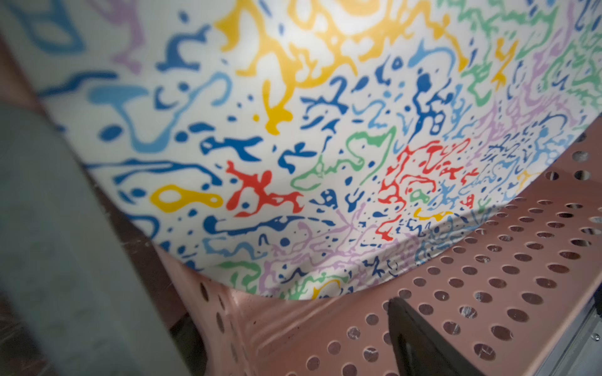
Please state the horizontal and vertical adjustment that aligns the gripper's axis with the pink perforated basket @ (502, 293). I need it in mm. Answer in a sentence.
The sideways and vertical offset from the gripper's axis to the pink perforated basket @ (502, 293) is 127 millimeters right and 27 millimeters down.
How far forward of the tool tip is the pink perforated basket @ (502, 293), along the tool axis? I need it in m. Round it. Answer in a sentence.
In the gripper's forward direction, the gap from the tips to the pink perforated basket @ (502, 293) measures 0.03 meters.
